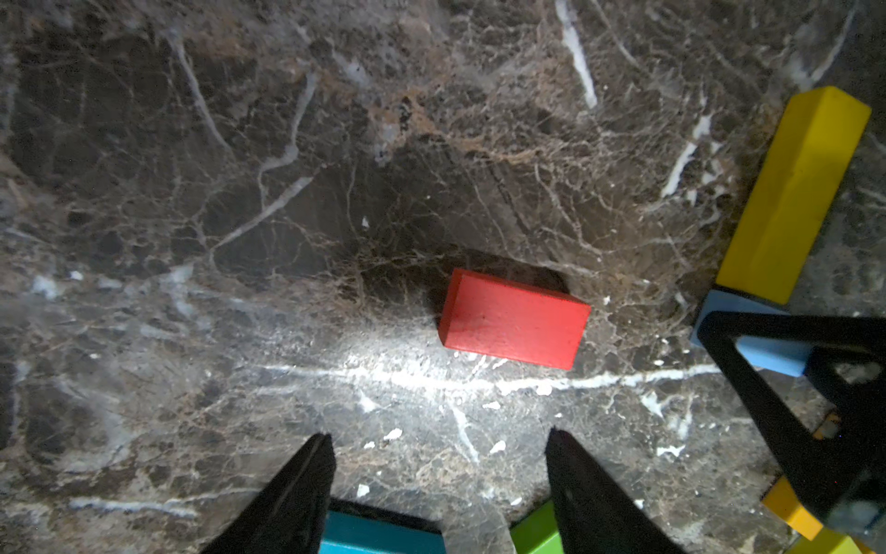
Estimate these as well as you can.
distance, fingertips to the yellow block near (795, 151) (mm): 196
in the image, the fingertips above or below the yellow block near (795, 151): below
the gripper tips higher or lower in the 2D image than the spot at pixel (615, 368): lower
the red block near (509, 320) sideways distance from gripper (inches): right: 1.2
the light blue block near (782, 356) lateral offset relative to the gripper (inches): right: 6.7
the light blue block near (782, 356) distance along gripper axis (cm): 5.5
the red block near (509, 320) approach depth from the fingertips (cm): 4.2
